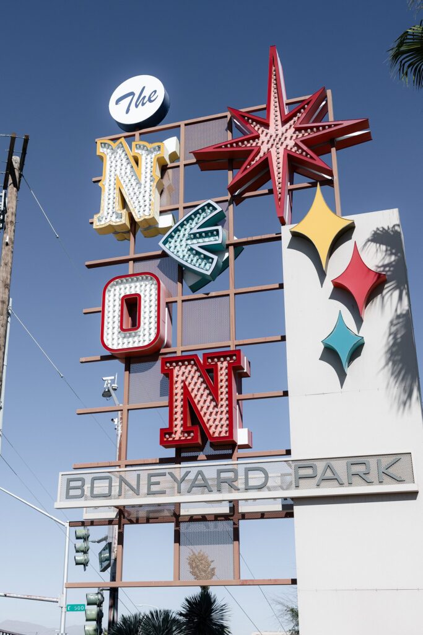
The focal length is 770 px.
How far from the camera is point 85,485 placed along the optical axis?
21.5m

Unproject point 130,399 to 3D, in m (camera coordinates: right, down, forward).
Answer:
(-2.49, 2.50, 23.61)

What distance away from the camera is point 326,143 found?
25188 mm

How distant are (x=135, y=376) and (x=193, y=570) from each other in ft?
20.5

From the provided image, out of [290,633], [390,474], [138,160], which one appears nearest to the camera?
[390,474]

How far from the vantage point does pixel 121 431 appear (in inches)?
915

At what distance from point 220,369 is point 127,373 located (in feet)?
10.9

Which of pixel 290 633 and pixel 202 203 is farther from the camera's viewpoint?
pixel 290 633

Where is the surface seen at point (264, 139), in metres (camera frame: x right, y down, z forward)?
(1.78, -5.93, 25.69)

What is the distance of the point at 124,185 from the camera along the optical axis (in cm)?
2694

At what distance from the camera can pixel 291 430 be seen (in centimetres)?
2066

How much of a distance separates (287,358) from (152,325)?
4.81m

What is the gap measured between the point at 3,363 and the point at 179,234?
8286mm

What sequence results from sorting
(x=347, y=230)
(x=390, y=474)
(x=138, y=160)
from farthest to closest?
(x=138, y=160), (x=347, y=230), (x=390, y=474)

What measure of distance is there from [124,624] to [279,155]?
1497cm

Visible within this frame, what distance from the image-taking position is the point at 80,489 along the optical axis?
21.5m

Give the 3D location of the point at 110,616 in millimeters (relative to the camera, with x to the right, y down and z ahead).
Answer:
(-3008, 8903, 22891)

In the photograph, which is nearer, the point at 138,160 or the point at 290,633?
the point at 138,160

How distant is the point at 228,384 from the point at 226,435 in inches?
59.2

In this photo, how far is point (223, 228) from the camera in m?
25.1

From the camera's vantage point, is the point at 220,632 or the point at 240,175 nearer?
the point at 220,632

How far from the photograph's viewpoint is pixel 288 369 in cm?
2142

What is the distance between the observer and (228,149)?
2583 cm
